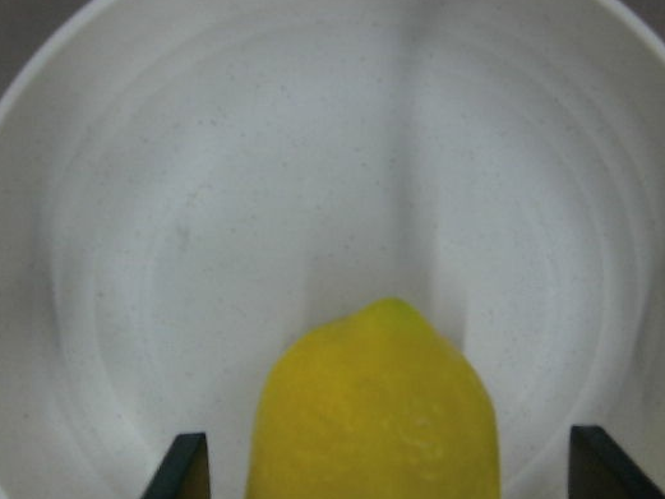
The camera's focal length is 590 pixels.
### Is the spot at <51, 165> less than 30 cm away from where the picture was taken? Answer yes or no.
Yes.

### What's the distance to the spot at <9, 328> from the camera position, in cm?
~15.2 cm.

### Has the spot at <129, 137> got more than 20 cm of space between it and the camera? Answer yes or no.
No.

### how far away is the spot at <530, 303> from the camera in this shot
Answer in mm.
~167 mm.

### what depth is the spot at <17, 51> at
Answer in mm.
~151 mm.

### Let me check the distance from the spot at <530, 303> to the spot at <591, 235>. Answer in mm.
~25 mm.

